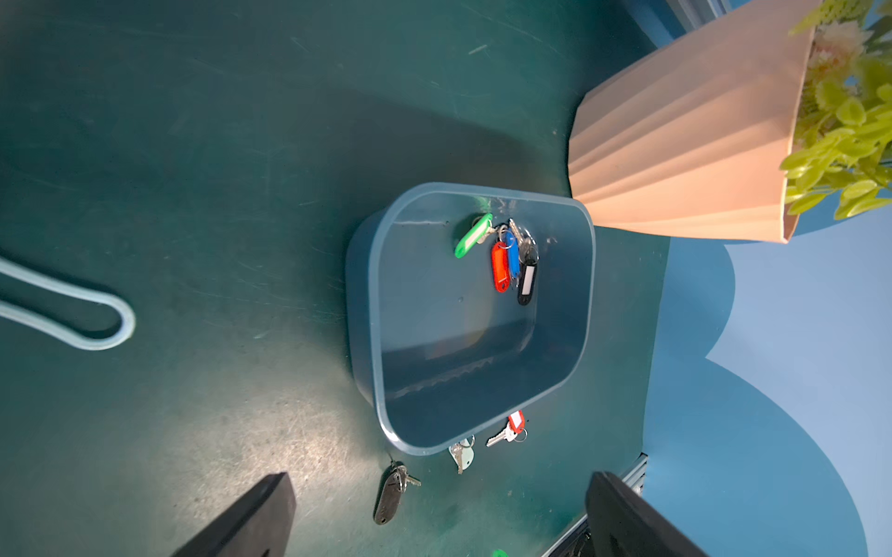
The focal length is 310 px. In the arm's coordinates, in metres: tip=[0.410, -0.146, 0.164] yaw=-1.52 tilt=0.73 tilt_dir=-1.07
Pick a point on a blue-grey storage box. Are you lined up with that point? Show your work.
Blue-grey storage box: pixel (456, 354)
Going straight down, the gripper lands at: (302, 345)
Error right in the picture ≈ 0.135 m
Error up in the picture ≈ -0.037 m
Picture right, in the arm's axes = (cos(yaw), sin(yaw)) = (cos(-1.52), sin(-1.52)) = (0.051, -0.999)
Picture up, in the arm's axes = (-sin(yaw), cos(yaw)) = (0.999, 0.051)
Move = error right · picture right + error up · picture up = 0.135 · (0.051, -0.999) + (-0.037) · (0.999, 0.051) = (-0.030, -0.137) m
New position = tip + move = (0.410, -0.146) + (-0.030, -0.137) = (0.380, -0.283) m
Distance to move = √((-0.030)² + (-0.137)²) = 0.140 m
Lined up (within 0.02 m)? 0.140 ≥ 0.02, so no
